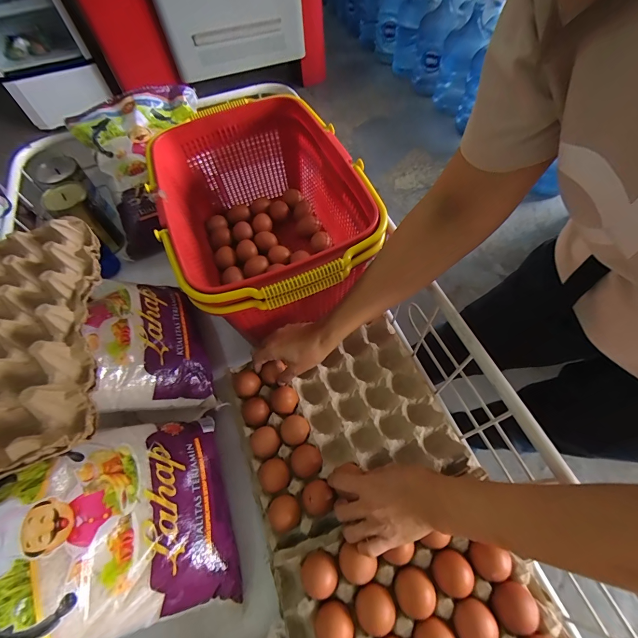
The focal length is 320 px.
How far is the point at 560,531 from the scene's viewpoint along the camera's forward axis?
0.25 meters

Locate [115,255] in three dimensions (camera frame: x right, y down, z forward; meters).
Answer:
(-0.468, -0.146, 0.743)

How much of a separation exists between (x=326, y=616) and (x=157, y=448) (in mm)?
278

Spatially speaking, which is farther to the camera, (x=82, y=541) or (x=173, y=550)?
(x=173, y=550)

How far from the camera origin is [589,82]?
0.632ft

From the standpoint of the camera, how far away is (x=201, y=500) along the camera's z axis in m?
0.41

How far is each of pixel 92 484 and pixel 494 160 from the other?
1.684ft

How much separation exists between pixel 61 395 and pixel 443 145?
218.4cm

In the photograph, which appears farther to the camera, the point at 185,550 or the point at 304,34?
the point at 304,34

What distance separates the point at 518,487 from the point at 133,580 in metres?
0.40

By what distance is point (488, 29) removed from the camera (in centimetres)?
181.6

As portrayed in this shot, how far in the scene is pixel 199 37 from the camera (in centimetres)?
189.7

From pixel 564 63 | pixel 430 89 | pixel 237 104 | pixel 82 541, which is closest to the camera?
pixel 564 63

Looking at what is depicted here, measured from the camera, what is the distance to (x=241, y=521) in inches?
18.52

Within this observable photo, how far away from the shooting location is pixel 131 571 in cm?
34.0

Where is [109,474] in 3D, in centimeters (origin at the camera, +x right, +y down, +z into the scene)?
(-23.7, 17.6, 36.5)

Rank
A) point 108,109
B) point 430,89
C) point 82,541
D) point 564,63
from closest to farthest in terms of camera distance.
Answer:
point 564,63, point 82,541, point 108,109, point 430,89

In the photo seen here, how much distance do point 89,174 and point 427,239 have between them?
2.706 feet

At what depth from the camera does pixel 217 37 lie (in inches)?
75.28

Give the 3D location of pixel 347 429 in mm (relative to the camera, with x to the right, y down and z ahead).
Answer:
(43, 166, 486)

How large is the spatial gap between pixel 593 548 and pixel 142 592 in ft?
1.38

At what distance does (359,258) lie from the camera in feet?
1.41
